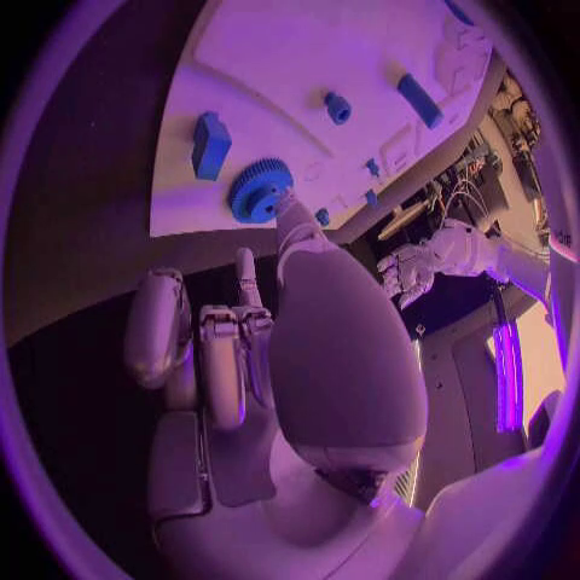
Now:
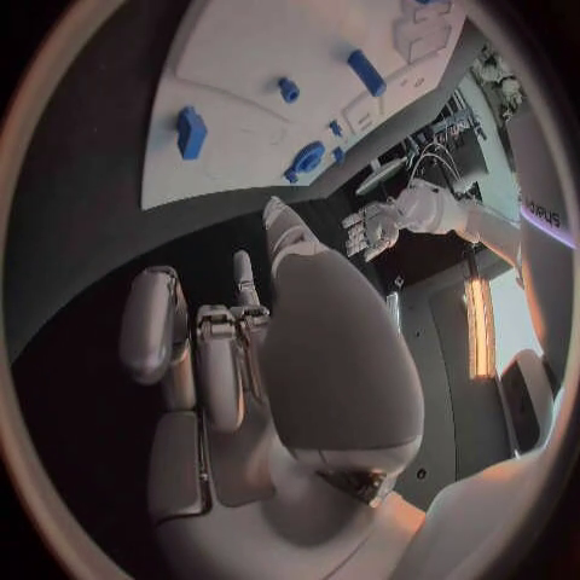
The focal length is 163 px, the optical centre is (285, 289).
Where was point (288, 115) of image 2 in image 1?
[328, 144]
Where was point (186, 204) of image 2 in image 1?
[204, 238]
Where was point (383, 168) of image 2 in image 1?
[405, 213]
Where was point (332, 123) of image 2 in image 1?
[370, 162]
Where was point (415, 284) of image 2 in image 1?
[437, 331]
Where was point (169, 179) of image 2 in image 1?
[183, 204]
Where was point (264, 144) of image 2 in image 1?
[297, 177]
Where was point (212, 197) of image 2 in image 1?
[234, 234]
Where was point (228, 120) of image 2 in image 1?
[260, 138]
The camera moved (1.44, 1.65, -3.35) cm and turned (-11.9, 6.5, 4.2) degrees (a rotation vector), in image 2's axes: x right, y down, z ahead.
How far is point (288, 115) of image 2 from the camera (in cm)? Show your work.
In image 1: (328, 144)
Lens distortion: too large to triangulate
Estimated depth ≈ 13.7 cm
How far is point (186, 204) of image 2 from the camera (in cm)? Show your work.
In image 1: (204, 238)
Lens distortion: too large to triangulate
Estimated depth ≈ 17.0 cm
